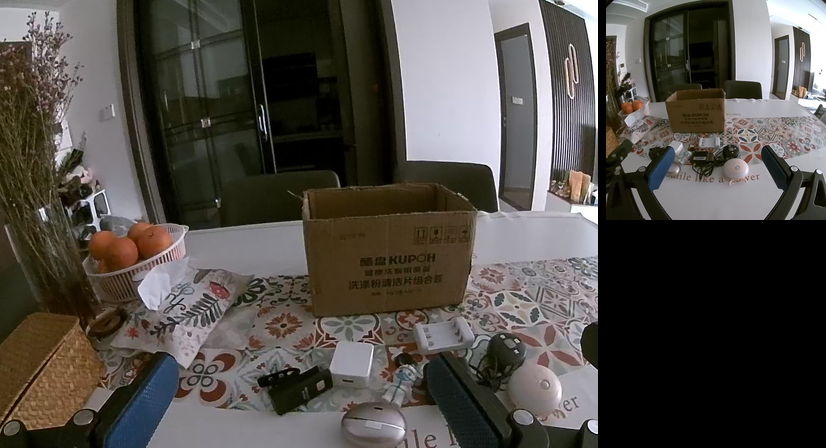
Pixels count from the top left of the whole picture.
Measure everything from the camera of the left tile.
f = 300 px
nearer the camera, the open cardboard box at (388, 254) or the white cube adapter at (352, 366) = the white cube adapter
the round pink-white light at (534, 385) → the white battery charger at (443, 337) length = 142 millimeters
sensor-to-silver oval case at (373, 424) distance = 239 millimeters
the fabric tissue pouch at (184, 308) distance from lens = 384 millimeters
